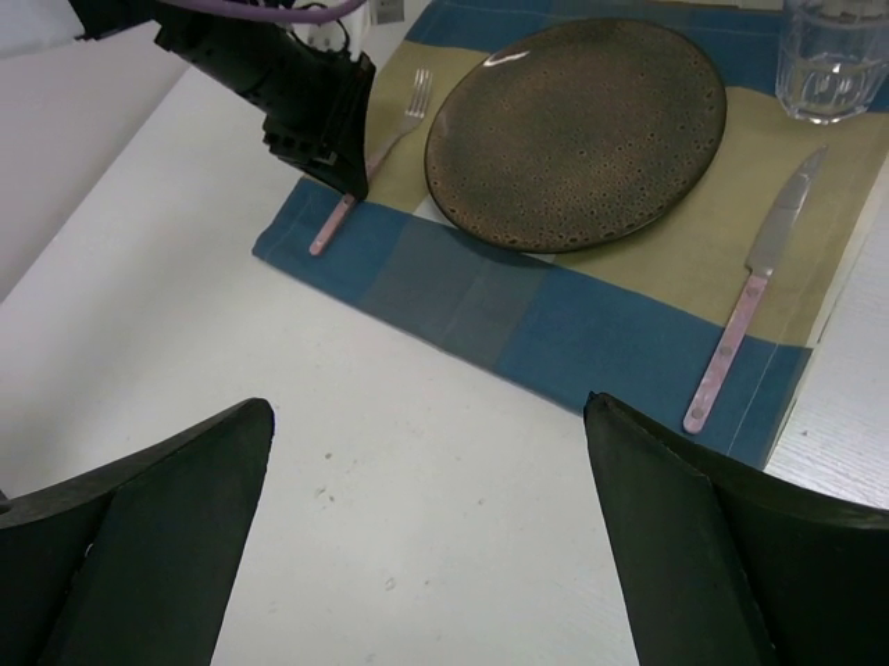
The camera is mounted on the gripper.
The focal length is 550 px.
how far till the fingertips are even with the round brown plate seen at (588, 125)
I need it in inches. around 13.6 inches
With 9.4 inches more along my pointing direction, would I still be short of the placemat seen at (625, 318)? no
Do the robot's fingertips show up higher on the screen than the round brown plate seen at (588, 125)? no
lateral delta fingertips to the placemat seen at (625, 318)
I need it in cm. right by 13.1 centimeters
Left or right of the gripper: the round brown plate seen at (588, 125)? right
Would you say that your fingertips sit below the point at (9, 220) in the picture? yes
